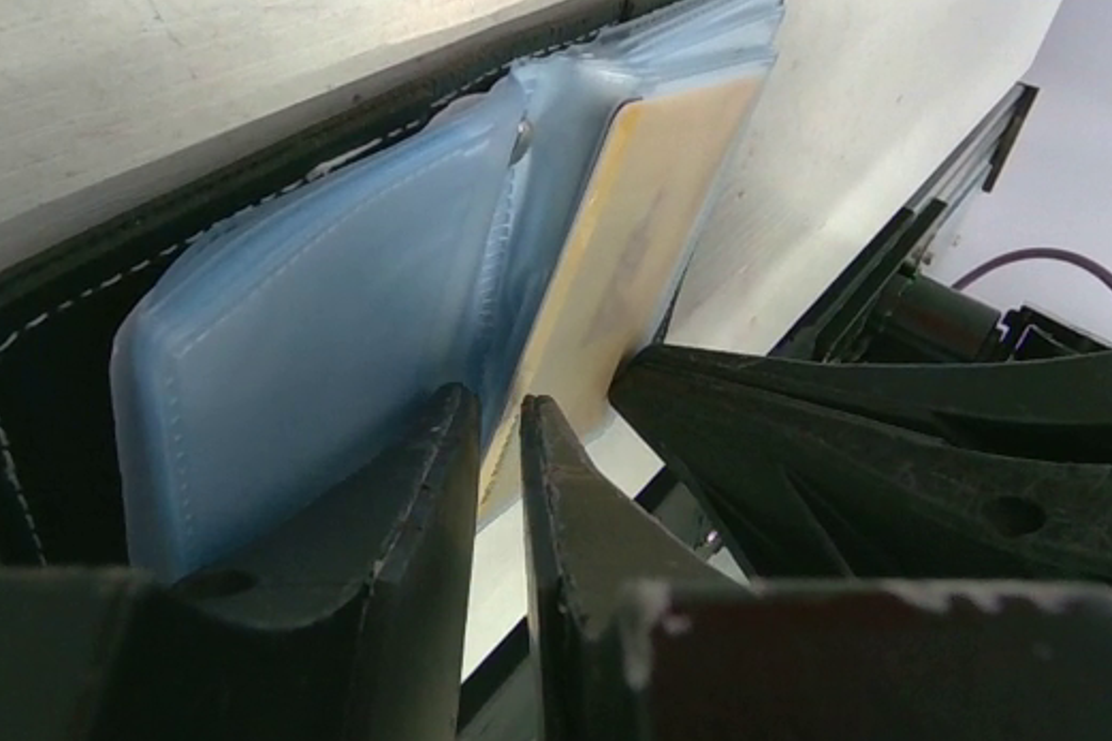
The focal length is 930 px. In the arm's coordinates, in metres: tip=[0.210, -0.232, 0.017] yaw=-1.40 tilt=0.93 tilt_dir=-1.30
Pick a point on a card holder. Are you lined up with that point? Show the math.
Card holder: at (16, 344)
Going straight down, the gripper lands at: (485, 401)
Error right in the image ≈ -0.055 m
Error up in the image ≈ 0.060 m
Image right, in the arm's axes = (cos(yaw), sin(yaw)) = (cos(-1.40), sin(-1.40)) = (0.170, -0.985)
Image up, in the arm's axes = (-sin(yaw), cos(yaw)) = (0.985, 0.170)
Move = error right · image right + error up · image up = -0.055 · (0.170, -0.985) + 0.060 · (0.985, 0.170) = (0.050, 0.064) m
Target = tip + move = (0.210, -0.232) + (0.050, 0.064) = (0.260, -0.168) m
Distance to move = √(0.050² + 0.064²) = 0.081 m
Lined up (within 0.02 m)? 0.081 ≥ 0.02, so no
